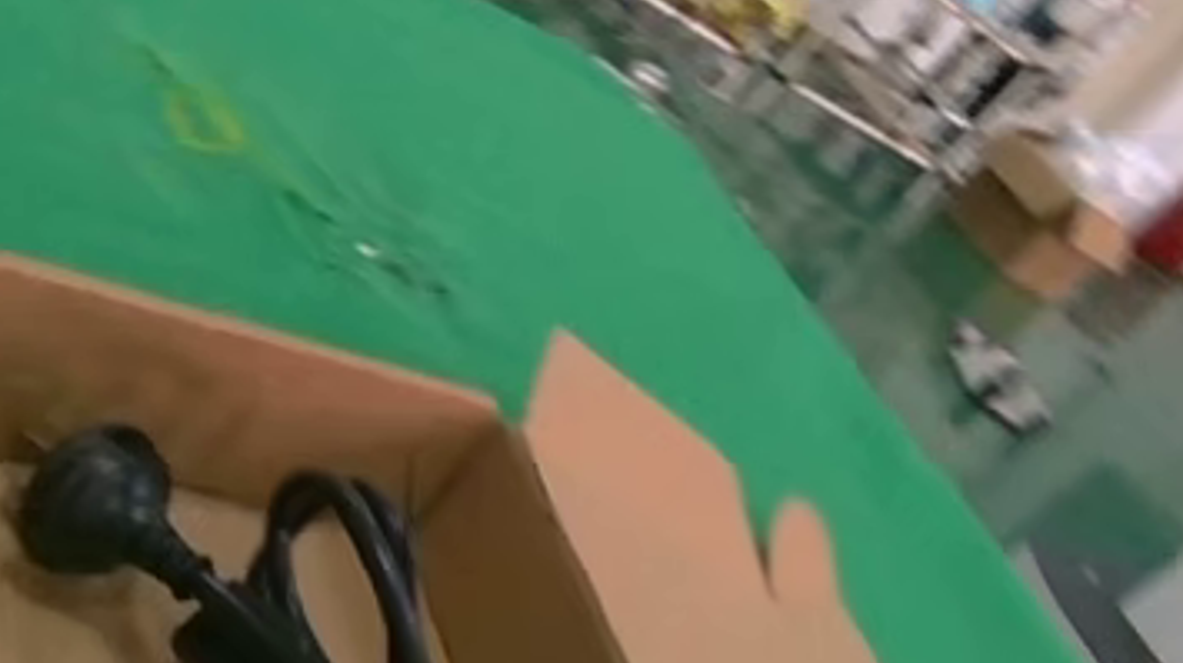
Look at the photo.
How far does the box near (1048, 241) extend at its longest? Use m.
Somewhere around 0.60 m.

